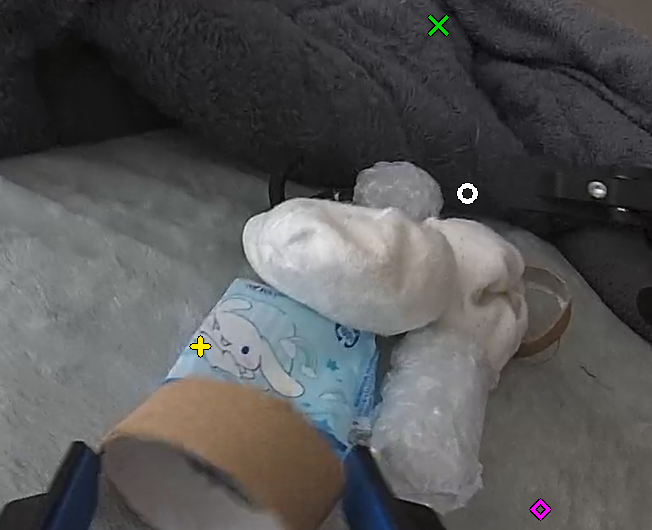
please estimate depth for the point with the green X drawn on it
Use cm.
39.3 cm
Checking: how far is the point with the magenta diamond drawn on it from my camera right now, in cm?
16.7 cm
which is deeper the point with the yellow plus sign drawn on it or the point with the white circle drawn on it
the point with the white circle drawn on it
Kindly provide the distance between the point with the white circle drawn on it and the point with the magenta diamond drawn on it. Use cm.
23.8 cm
